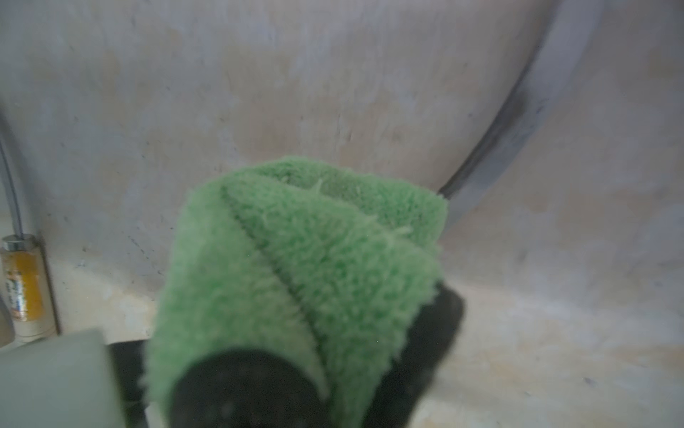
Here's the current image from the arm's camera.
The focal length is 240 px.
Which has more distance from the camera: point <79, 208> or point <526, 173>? point <79, 208>
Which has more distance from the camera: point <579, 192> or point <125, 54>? point <125, 54>
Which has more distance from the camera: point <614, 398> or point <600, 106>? point <614, 398>
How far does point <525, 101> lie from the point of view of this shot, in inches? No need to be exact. 4 inches
